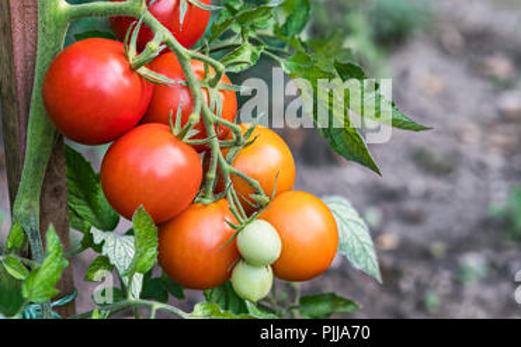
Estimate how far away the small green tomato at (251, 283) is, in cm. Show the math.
Endpoints: (229, 281), (273, 281)
True size ~ 2.4 cm
Apparent size = 273 - 229 = 44 px
Focal length ~ 1490 px
Distance from the camera = focal length * true size / apparent size = 1490 * 2.4 / 44 = 81.3 cm
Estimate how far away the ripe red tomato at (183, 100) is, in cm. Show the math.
Endpoints: (148, 66), (236, 94)
True size ~ 5.2 cm
Apparent size = sqrt((236 - 148)**2 + (94 - 66)**2) = 92 px
Distance from the camera = focal length * true size / apparent size = 1490 * 5.2 / 92 = 84.2 cm
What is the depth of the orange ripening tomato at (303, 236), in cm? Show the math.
Endpoints: (297, 190), (297, 281)
True size ~ 5.1 cm
Apparent size = 281 - 190 = 91 px
Distance from the camera = focal length * true size / apparent size = 1490 * 5.1 / 91 = 83.5 cm
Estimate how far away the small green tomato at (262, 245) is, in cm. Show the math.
Endpoints: (259, 219), (259, 266)
True size ~ 2.6 cm
Apparent size = 266 - 219 = 47 px
Distance from the camera = focal length * true size / apparent size = 1490 * 2.6 / 47 = 82.4 cm
